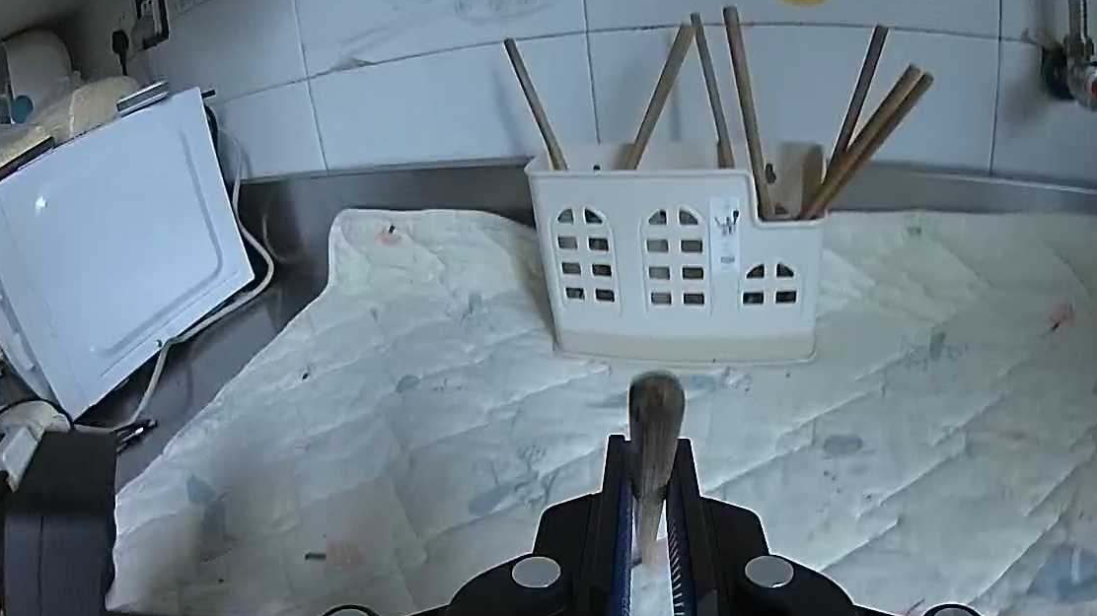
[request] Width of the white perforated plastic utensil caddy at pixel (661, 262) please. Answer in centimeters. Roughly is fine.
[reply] 19 cm
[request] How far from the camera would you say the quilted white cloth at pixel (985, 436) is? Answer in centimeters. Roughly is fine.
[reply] The depth is 33 cm.
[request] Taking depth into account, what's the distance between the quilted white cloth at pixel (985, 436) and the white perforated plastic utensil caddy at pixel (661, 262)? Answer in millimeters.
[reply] My estimate is 236 mm.
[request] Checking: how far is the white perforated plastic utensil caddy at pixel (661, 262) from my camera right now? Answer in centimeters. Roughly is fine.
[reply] Around 39 cm.
